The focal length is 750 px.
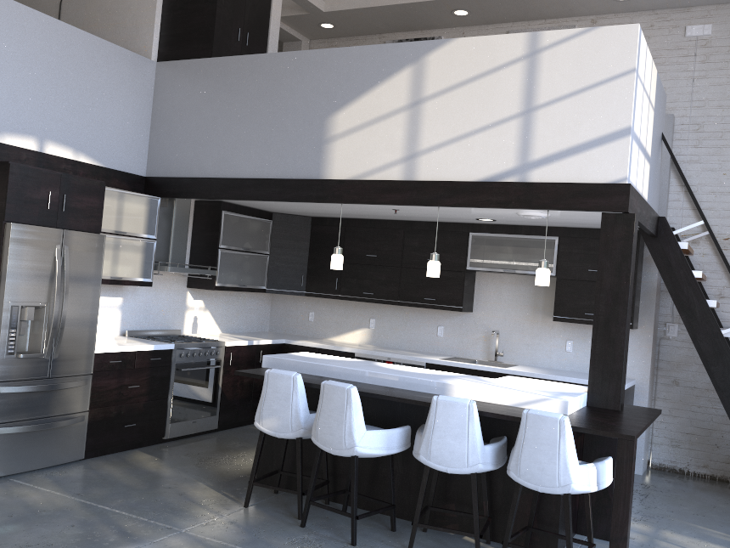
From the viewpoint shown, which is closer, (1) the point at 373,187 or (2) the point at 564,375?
(1) the point at 373,187

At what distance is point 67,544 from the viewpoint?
4.12 metres

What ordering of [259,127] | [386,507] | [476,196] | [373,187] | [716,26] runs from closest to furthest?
[386,507] → [476,196] → [373,187] → [259,127] → [716,26]

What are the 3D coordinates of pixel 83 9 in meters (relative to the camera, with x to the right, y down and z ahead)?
(-2.86, -2.68, 7.58)

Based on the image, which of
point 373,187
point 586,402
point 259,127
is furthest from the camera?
point 259,127

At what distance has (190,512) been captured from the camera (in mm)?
4843

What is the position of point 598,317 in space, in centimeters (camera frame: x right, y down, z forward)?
(159, 29, 516)

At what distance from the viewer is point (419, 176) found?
5.82 m

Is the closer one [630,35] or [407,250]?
[630,35]

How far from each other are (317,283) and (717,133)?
4.38 meters

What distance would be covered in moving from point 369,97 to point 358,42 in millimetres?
3506

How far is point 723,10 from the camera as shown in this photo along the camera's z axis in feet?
24.3

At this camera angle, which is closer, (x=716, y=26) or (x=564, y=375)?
(x=564, y=375)

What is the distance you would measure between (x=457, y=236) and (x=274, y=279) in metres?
2.14

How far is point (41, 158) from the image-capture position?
19.8 feet

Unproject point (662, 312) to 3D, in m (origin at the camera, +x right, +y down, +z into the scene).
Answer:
(2.95, 0.38, 7.53)

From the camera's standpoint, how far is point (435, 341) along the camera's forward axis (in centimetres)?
817

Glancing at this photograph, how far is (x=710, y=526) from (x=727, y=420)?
1.87 meters

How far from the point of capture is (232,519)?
4785 mm

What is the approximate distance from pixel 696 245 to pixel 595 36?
9.94ft

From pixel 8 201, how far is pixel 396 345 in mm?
4486

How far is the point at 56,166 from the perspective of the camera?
6160mm

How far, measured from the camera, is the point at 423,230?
795 cm
